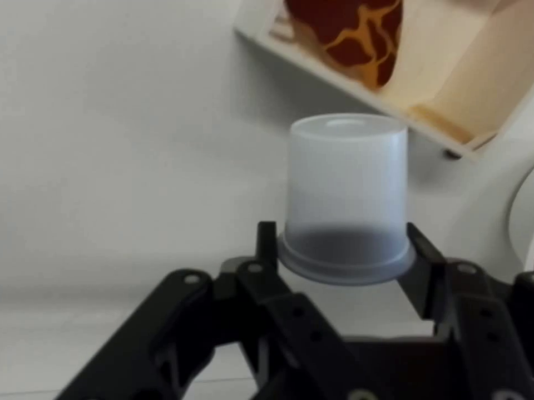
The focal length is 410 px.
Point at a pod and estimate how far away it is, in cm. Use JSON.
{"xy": [347, 178], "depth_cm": 13.7}
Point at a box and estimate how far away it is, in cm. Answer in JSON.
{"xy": [507, 61], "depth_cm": 20.6}
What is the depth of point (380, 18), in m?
0.210
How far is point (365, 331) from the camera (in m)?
0.328
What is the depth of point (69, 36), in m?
0.198
